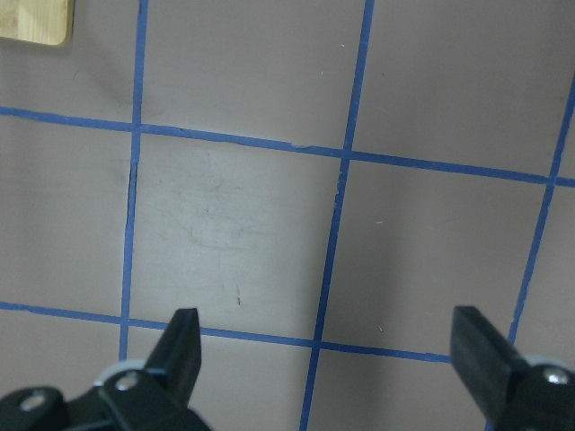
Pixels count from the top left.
### dist the spot at (221,171) to the spot at (36,313)?
A) 63cm
B) 287cm
C) 134cm
D) 29cm
D

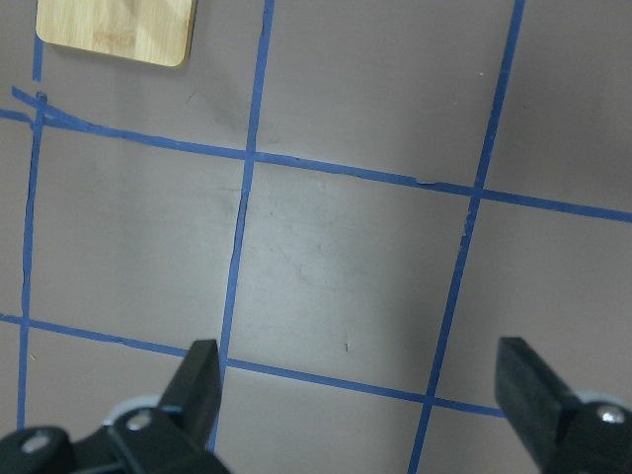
### dist the spot at (449,176) to the spot at (275,368)?
A) 6cm
B) 13cm
C) 29cm
D) 3cm
C

